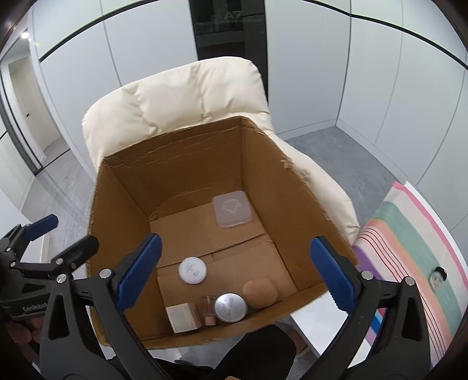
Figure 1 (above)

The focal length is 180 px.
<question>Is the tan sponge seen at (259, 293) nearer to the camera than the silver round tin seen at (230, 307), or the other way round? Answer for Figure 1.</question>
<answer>silver round tin</answer>
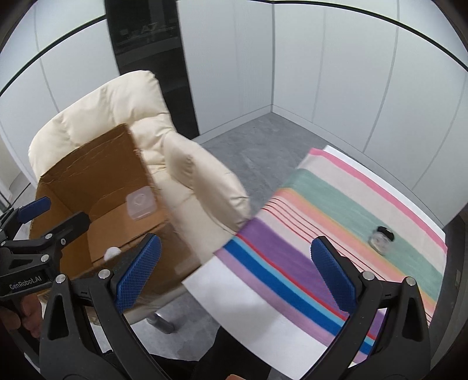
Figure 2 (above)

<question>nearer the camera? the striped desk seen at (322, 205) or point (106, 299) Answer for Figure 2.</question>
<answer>point (106, 299)</answer>
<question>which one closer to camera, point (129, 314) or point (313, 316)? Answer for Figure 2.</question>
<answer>point (313, 316)</answer>
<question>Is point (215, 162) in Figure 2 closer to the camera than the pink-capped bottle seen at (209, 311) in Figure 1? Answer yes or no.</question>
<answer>no</answer>
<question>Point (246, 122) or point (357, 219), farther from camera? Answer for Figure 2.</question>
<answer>point (246, 122)</answer>
